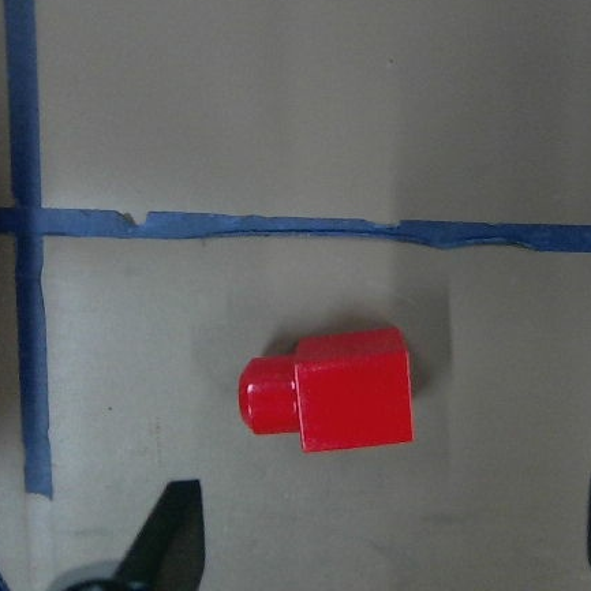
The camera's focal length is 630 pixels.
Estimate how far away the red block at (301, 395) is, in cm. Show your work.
Real span ≈ 5.6 cm
Endpoints: (240, 402), (410, 383)
Apparent span = √((410 − 240)² + (402 − 383)²) = 171 px
Depth = focal length × real span ÷ apparent span = 630 × 5.6 ÷ 171 = 20.6 cm
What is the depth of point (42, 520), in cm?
24.1
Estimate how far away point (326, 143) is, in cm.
22.2
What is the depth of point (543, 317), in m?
0.235
